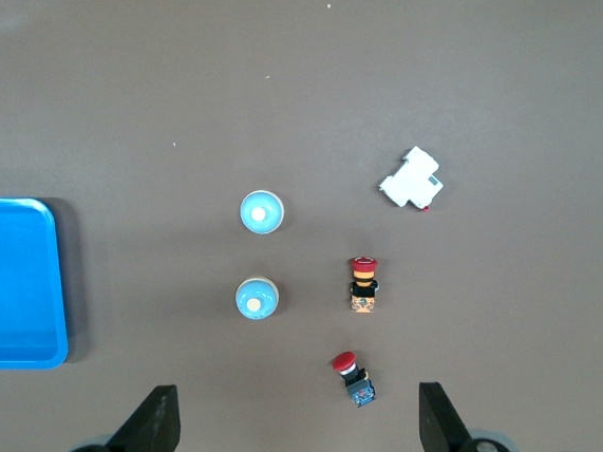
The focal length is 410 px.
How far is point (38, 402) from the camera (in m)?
0.670
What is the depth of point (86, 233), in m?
0.622
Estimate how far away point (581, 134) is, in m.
0.578
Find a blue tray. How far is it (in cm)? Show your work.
Pixel: (25, 333)
Edges: (26, 199), (26, 369)
Apparent size = 369 - 199 = 170 px
Real size ~ 26.4 cm
Distance = focal length * real size / apparent size = 410 * 26.4 / 170 = 63.7 cm
